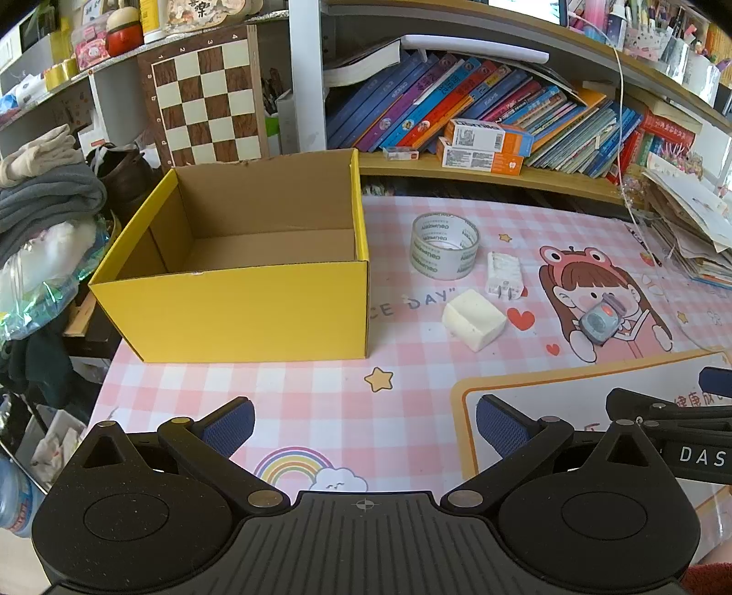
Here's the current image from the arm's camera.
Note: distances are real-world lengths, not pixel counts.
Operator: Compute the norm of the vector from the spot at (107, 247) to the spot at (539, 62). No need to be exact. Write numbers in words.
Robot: Sixty-five centimetres
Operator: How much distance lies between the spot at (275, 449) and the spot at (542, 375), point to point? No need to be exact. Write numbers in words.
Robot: Twenty-six centimetres
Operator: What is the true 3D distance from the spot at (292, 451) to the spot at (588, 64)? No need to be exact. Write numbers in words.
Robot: Eighty-seven centimetres
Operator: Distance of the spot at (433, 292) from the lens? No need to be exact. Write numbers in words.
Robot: Thirty-eight centimetres
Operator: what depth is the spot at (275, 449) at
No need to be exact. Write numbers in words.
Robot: Twenty-six centimetres
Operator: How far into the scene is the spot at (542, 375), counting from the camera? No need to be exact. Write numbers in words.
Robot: Thirty centimetres
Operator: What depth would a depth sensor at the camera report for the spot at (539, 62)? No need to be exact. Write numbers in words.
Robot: Thirty-four centimetres
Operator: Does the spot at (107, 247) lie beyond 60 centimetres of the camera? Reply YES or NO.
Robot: NO
